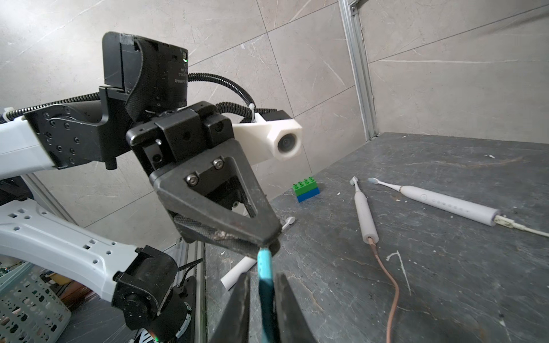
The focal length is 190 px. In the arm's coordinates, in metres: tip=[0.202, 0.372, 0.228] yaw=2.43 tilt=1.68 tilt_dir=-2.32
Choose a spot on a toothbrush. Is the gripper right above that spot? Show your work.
Toothbrush: at (481, 213)
Going straight down, the gripper lands at: (265, 281)
Offset right in the image ≈ 0.268 m
Offset up in the image ≈ 0.177 m
Image right, in the arm's axes = (cos(yaw), sin(yaw)) = (cos(2.43), sin(2.43)) = (-0.757, 0.653)
Image up, in the arm's axes = (-sin(yaw), cos(yaw)) = (-0.653, -0.757)
Move = offset right × image right + offset up × image up = 0.268 × (-0.757, 0.653) + 0.177 × (-0.653, -0.757) = (-0.318, 0.041) m
Target = tip + move = (0.202, 0.372) + (-0.318, 0.041) = (-0.116, 0.413) m
Distance to move = √((-0.318)² + 0.041²) = 0.321 m
Lined up (within 0.02 m)? 0.321 ≥ 0.02, so no
